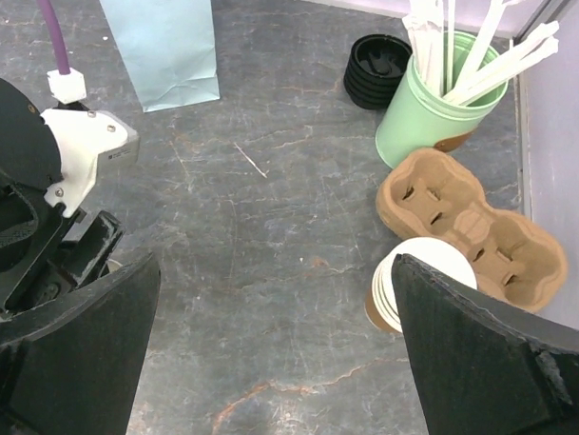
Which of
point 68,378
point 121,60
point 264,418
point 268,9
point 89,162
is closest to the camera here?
point 68,378

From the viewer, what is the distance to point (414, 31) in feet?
1.301

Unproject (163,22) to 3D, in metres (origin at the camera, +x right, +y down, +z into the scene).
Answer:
(-0.138, -0.213, 0.442)

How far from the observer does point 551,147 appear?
58.8cm

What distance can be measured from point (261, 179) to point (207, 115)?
0.127m

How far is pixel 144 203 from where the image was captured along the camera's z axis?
20.82 inches

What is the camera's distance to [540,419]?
67mm

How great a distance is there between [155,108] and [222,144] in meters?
0.111

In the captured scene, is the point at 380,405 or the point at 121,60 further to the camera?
the point at 121,60

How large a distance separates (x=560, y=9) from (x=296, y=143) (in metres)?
0.453

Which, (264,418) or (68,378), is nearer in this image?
(68,378)

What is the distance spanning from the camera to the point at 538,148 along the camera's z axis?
23.81 inches

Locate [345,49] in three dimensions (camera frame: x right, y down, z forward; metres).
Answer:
(0.087, -0.264, 0.644)

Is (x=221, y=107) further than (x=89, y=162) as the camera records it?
Yes

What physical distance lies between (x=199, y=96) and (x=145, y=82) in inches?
3.13

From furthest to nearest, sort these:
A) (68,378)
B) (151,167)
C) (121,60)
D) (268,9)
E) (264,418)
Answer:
1. (268,9)
2. (121,60)
3. (151,167)
4. (264,418)
5. (68,378)

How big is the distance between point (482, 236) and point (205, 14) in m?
0.394

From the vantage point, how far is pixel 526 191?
0.581 m

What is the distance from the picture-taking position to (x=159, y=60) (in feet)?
1.615

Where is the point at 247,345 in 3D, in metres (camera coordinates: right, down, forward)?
(-0.049, 0.147, 0.474)

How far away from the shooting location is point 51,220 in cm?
26.2

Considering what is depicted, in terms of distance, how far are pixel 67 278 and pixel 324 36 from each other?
53.9 centimetres

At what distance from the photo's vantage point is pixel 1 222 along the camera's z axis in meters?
0.204
